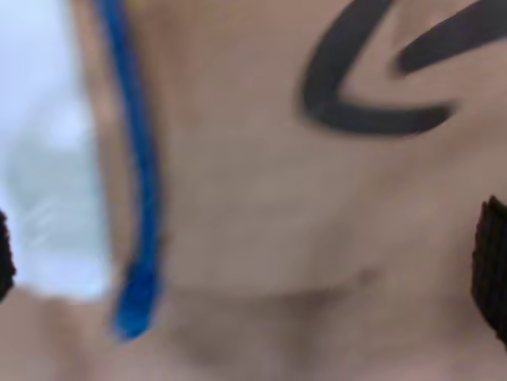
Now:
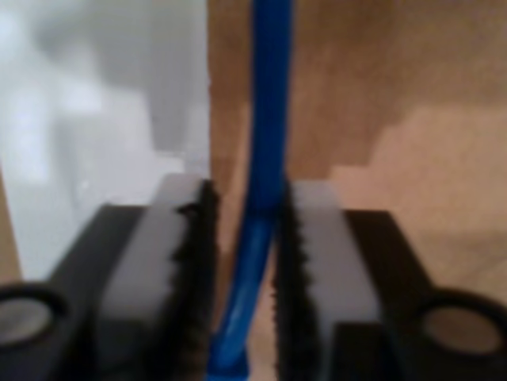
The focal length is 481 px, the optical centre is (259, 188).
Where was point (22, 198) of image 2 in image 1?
out of view
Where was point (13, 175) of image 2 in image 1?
out of view
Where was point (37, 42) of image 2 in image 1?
out of view
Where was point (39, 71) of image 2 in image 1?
out of view
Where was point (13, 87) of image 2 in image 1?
out of view
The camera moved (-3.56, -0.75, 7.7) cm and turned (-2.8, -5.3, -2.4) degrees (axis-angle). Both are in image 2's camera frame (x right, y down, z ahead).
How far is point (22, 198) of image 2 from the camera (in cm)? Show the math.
Same point in image 1: out of view, so can't triangulate
Estimated depth ≈ 17.7 cm
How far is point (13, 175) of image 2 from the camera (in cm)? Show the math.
Same point in image 1: out of view, so can't triangulate
Estimated depth ≈ 17.4 cm
